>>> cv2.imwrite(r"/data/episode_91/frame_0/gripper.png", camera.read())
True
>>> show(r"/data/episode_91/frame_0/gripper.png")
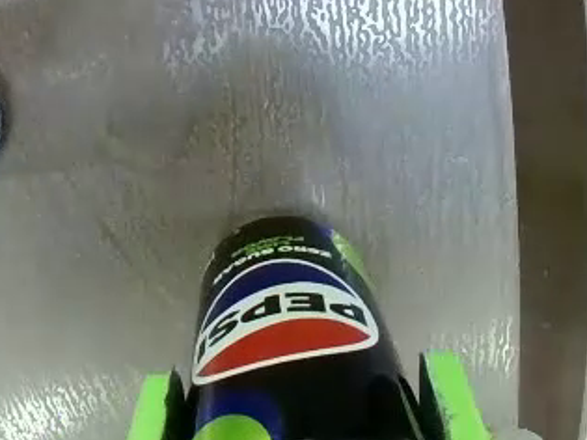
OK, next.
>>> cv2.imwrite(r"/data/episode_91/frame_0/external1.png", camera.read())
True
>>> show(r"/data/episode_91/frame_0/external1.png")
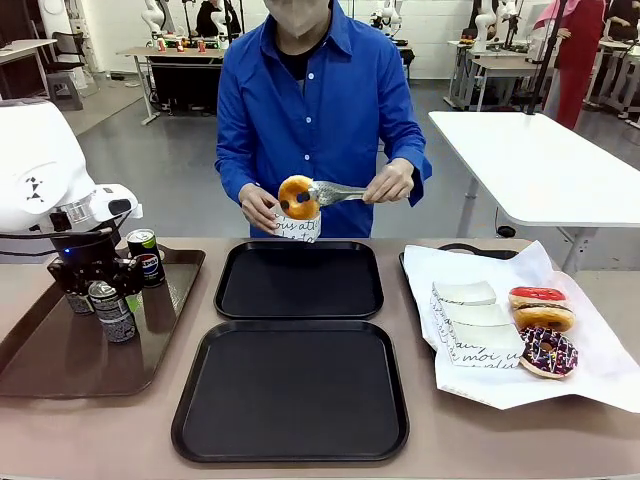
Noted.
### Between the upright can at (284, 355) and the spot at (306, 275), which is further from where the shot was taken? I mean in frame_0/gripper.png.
the spot at (306, 275)

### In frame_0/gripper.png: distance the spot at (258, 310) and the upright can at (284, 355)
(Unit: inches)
approximately 0.8 inches

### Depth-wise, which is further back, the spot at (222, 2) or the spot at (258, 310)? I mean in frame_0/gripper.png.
the spot at (222, 2)

